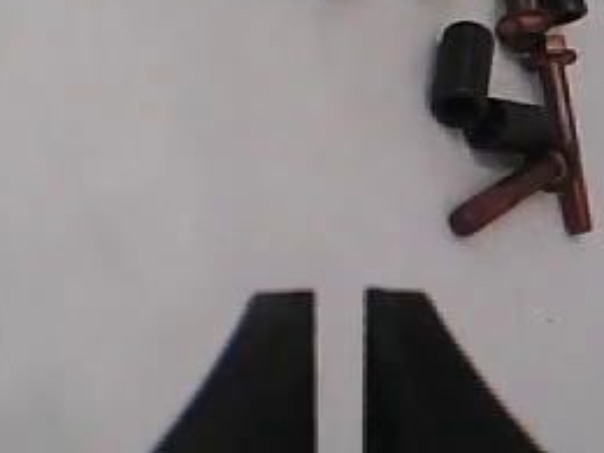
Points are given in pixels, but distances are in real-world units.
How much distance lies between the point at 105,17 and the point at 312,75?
7.2cm

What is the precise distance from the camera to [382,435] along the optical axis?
0.10 metres

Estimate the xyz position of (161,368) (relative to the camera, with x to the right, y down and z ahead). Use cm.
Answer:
(-2.8, 2.8, 23.7)

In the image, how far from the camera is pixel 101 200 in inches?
9.33

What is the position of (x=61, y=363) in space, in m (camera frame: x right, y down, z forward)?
(-0.044, 0.025, 0.219)

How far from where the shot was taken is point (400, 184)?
1.068 feet

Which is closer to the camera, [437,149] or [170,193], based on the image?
[170,193]

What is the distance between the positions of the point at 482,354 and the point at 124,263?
13.2 centimetres

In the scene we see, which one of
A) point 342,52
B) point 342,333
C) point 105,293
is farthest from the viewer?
point 342,52

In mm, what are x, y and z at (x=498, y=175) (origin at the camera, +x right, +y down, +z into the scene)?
(64, -17, 372)

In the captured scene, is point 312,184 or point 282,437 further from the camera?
point 312,184

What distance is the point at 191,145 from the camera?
0.26 meters

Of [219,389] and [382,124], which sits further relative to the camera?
[382,124]

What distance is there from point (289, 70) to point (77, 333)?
0.10 metres

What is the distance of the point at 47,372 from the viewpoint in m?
0.22

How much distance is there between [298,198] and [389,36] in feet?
0.27

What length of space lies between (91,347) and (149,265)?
0.02 meters

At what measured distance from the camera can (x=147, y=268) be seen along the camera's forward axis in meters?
0.24

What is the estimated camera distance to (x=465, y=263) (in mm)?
340

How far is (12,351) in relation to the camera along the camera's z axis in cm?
21.1

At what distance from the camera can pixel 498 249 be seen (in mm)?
357

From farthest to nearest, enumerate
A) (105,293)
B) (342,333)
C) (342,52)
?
(342,52) > (342,333) > (105,293)

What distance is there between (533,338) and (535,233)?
39mm
